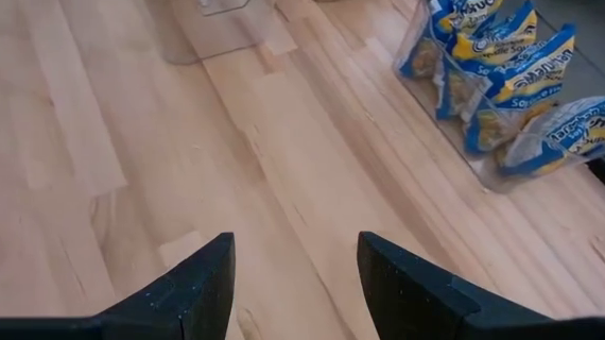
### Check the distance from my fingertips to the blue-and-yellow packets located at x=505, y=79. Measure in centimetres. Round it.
approximately 38 cm

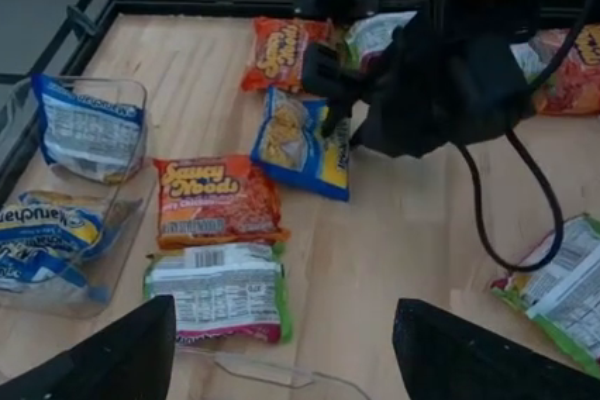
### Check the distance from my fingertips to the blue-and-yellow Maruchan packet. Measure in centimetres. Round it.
approximately 44 cm

